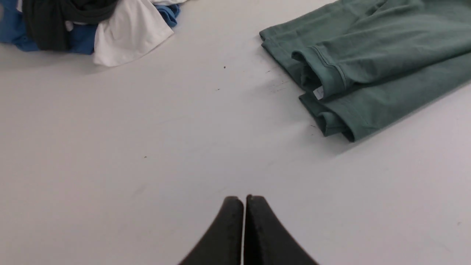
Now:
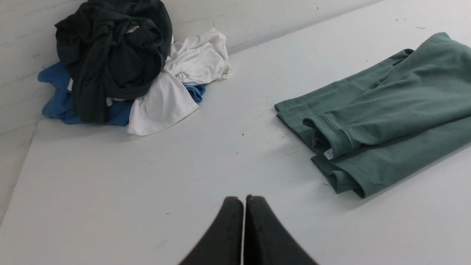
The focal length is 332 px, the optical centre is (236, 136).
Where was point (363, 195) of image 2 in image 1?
[352, 139]
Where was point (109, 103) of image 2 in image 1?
[69, 28]
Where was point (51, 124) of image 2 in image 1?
[6, 51]
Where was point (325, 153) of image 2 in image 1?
[314, 91]
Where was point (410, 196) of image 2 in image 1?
[401, 140]
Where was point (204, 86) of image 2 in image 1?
[178, 6]
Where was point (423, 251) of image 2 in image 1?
[410, 198]
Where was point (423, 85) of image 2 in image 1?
[425, 13]
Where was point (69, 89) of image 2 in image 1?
[19, 10]
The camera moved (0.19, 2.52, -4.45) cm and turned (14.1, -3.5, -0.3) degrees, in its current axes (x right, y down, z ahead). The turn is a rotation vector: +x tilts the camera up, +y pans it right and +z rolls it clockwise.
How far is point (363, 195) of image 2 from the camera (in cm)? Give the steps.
Same point in image 1: (352, 139)
Lens distortion: small
With the camera's turn undone = (352, 139) rotated by (-14.1, 3.5, 0.3) degrees = (380, 224)
Shift in y = 224 - 195 = 29 px
Pixels from centre = 224 - 136 = 88 px
Depth = (focal length * move down - pixels from centre * move ahead) / shift = (332 * 2.52 - 88 * (-4.45)) / 29 = (836.64 - (-391.6)) / 29 = 1228.24 / 29 = 42.4 cm
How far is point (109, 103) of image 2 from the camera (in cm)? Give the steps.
Same point in image 1: (69, 28)
Lens distortion: small
With the camera's turn undone = (69, 28) rotated by (-14.1, 3.5, 0.3) degrees = (101, 114)
Shift in y = 114 - 103 = 11 px
Pixels from centre = 114 - 136 = -22 px
Depth = (focal length * move down - pixels from centre * move ahead) / shift = (332 * 2.52 - (-22) * (-4.45)) / 11 = (836.64 - 97.9) / 11 = 738.74 / 11 = 67.2 cm
